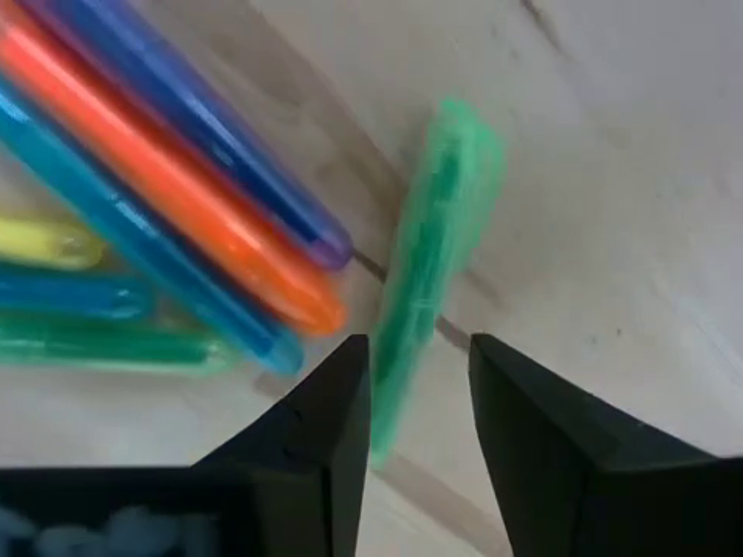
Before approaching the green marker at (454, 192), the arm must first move zero centimetres to the right and four centimetres up.
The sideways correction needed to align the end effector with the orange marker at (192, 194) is five centimetres to the left.
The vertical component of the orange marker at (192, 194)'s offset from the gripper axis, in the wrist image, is four centimetres up.
